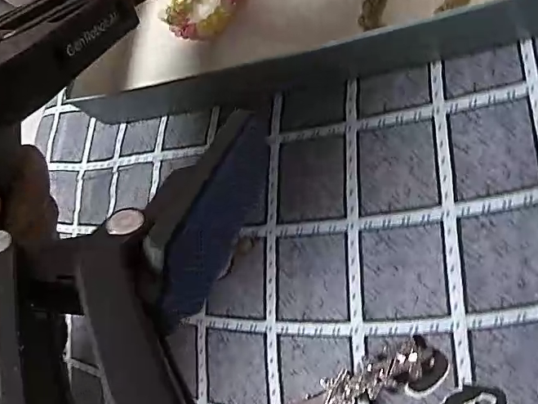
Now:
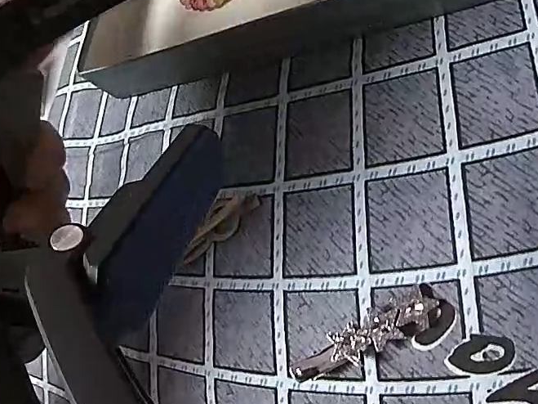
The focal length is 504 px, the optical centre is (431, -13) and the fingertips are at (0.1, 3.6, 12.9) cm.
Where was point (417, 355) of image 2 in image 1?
[410, 401]
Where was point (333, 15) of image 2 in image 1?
[327, 57]
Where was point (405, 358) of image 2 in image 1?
out of view
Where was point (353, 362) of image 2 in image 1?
out of view
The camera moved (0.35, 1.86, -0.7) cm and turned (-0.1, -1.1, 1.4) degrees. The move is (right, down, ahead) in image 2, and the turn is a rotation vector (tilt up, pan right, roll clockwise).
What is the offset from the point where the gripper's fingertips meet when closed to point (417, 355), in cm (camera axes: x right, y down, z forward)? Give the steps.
Same point in image 1: (410, 401)
Lens distortion: too large to triangulate
Estimated depth ≈ 14.1 cm
Right of the camera ≈ -0.5 cm
Down from the camera ≈ 12.8 cm
Offset = (right, down, depth) − fingertips = (-0.5, 12.8, 14.1) − (0.1, 3.6, 12.9) = (-0.6, 9.2, 1.2) cm
Would the fingertips close on that exact spot? no
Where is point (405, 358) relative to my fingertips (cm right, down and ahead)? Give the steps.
Same point in image 1: out of view, so can't triangulate
Estimated depth ≈ 14.1 cm
Right of the camera ≈ -0.9 cm
Down from the camera ≈ 13.0 cm
Offset = (right, down, depth) − fingertips = (-0.9, 13.0, 14.1) − (0.1, 3.6, 12.9) = (-1.0, 9.4, 1.2) cm
Would the fingertips close on that exact spot? no
